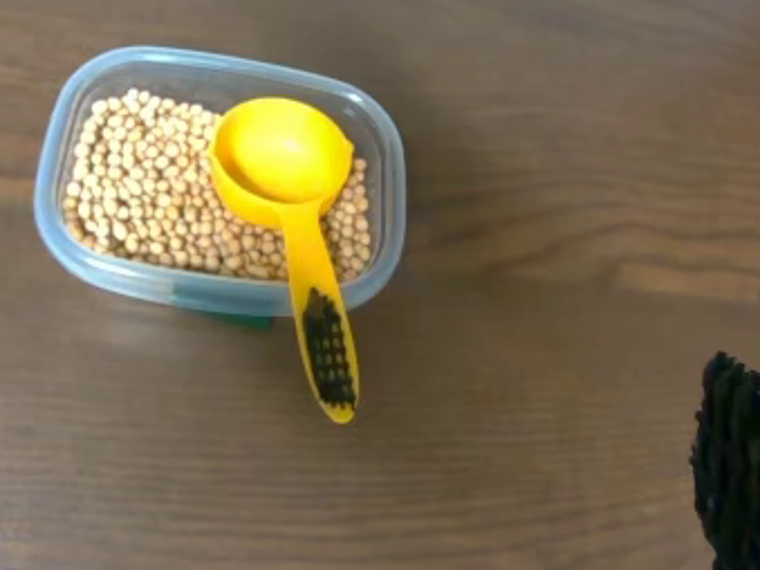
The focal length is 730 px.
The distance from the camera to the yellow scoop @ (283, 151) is 34.9 cm.
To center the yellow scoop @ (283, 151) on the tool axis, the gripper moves 1.6 cm left and 5.5 cm down.
